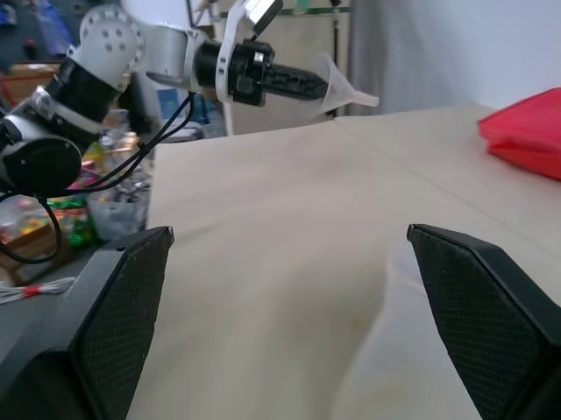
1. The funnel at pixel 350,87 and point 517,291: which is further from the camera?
The funnel at pixel 350,87 is further away.
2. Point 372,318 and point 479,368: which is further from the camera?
Point 372,318 is further away.
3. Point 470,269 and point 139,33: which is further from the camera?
Point 139,33 is further away.
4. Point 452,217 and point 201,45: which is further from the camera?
Point 452,217 is further away.
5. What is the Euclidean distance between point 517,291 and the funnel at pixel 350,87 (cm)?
Estimated: 31.4 centimeters.
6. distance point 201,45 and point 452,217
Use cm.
~34.0 centimeters
